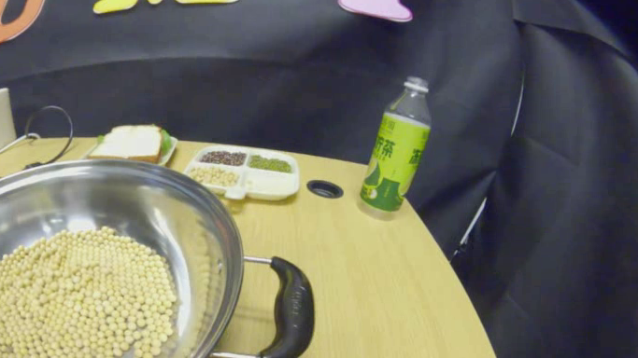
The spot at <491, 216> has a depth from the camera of 73.3 centimetres.
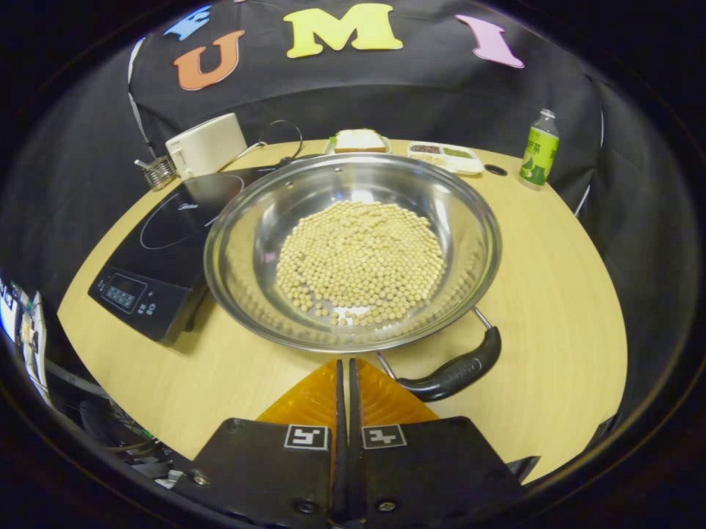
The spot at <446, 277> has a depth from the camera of 21.8 centimetres.
